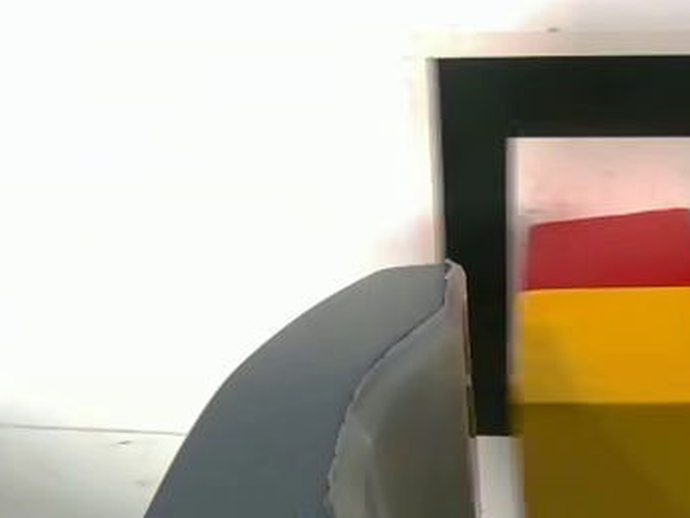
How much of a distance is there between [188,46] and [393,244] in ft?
0.218

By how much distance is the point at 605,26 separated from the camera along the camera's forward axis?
0.552 feet

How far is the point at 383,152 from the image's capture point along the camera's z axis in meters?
0.192

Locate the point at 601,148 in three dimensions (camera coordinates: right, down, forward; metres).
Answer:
(0.060, -0.026, 0.179)

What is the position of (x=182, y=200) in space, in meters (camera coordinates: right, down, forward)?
(-0.041, -0.014, 0.210)

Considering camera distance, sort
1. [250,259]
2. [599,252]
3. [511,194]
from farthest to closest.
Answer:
[250,259] → [511,194] → [599,252]

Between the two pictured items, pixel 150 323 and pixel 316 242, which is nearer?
pixel 316 242

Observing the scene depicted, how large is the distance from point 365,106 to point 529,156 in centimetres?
4.0

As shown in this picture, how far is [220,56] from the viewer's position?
0.192 metres

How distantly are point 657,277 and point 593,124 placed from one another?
0.145 feet

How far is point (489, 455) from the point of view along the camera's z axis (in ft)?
0.733

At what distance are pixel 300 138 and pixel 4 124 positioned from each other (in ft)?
0.249

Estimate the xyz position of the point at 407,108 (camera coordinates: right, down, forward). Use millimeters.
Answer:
(15, -35, 186)

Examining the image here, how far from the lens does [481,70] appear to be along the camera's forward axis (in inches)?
7.03

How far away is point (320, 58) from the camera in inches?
7.33

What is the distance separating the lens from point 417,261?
0.202 meters

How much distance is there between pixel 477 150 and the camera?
18.6cm

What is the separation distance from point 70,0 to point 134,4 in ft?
0.050

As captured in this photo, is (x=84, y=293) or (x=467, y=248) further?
(x=84, y=293)

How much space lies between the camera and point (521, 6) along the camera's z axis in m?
0.171

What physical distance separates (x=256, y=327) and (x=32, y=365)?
0.241 ft

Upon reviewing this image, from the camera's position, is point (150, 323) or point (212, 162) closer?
point (212, 162)

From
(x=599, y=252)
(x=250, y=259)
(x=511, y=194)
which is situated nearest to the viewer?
(x=599, y=252)
